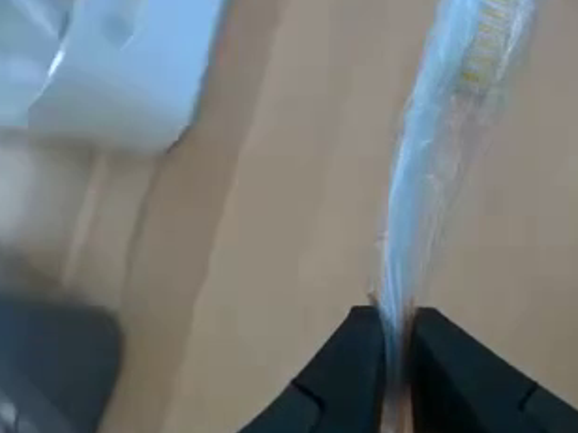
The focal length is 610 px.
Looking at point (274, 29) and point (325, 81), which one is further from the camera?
point (274, 29)

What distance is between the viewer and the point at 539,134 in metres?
0.22

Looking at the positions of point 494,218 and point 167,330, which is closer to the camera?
point 494,218

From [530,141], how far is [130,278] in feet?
0.65

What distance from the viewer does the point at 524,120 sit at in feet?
0.72

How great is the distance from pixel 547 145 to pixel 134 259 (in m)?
0.20

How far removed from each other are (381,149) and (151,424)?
162 millimetres

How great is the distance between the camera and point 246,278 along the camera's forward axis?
0.27 meters

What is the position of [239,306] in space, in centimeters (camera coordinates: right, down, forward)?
(-2.1, 4.0, 26.8)

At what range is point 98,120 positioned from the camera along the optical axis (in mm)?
268

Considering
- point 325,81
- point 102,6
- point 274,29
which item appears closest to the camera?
point 102,6

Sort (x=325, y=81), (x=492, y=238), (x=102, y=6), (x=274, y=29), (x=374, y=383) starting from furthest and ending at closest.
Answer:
(x=274, y=29) → (x=325, y=81) → (x=102, y=6) → (x=492, y=238) → (x=374, y=383)

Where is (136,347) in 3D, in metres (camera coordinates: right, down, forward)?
(-0.072, 0.063, 0.293)

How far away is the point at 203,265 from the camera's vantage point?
283 millimetres

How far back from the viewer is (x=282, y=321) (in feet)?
0.84

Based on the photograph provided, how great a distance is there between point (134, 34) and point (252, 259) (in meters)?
0.11

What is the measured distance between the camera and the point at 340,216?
0.25 metres

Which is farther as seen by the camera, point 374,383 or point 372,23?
point 372,23

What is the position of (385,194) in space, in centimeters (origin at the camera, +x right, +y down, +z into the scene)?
(3.9, -0.9, 24.3)

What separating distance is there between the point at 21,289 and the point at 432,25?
24.7 cm

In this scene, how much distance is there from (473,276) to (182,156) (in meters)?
0.16

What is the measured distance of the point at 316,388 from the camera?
72 millimetres

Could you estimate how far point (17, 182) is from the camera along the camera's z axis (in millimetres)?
368
